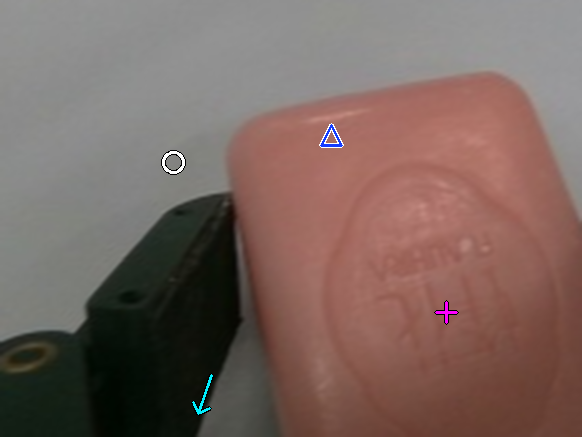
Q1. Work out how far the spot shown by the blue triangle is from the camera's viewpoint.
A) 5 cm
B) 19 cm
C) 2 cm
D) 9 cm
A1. D)

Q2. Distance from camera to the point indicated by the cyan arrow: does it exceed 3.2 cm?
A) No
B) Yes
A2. B)

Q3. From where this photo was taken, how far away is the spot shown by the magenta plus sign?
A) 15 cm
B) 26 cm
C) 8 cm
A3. C)

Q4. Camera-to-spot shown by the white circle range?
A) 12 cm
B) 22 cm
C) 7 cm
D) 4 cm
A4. A)

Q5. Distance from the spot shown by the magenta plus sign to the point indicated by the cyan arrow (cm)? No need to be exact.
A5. 4 cm

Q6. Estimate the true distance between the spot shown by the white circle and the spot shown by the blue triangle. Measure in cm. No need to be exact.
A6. 4 cm

